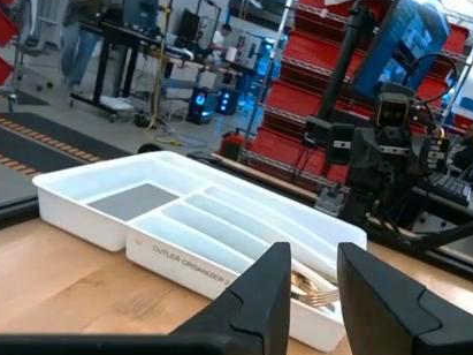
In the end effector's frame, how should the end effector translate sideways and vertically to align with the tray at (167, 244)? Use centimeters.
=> left 13.1, down 12.3
